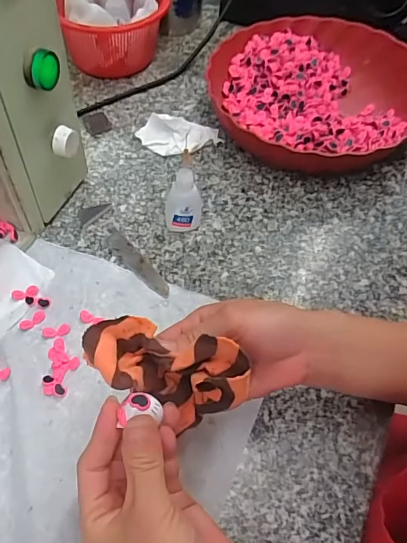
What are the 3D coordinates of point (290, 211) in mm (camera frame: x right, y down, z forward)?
(88, -57, 497)

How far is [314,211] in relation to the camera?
500 millimetres

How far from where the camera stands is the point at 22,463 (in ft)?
0.985

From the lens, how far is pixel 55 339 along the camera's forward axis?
375mm

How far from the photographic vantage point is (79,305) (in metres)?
0.405

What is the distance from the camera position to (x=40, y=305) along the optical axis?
0.396 m

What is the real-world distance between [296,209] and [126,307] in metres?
0.214

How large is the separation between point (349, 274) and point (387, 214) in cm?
9.5

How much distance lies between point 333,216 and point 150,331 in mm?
301

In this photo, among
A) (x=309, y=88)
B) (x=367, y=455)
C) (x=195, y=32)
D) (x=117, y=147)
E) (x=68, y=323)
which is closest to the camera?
(x=367, y=455)

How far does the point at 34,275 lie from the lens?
41.5 centimetres

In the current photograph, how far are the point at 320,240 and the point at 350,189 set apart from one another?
0.273 ft

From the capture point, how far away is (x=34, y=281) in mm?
412

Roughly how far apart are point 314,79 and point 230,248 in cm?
27.3

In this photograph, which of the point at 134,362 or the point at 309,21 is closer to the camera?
the point at 134,362

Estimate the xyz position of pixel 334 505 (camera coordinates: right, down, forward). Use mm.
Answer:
(96, 174, 317)

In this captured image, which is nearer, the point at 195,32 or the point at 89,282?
the point at 89,282

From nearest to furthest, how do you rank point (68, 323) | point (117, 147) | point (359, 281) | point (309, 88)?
1. point (68, 323)
2. point (359, 281)
3. point (117, 147)
4. point (309, 88)

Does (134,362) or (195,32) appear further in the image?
(195,32)

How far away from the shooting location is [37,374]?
35.6cm

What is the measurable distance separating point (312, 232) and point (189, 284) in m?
0.143

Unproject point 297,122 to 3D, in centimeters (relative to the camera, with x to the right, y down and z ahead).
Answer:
(10.1, -16.0, 55.0)

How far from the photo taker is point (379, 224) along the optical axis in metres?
0.494
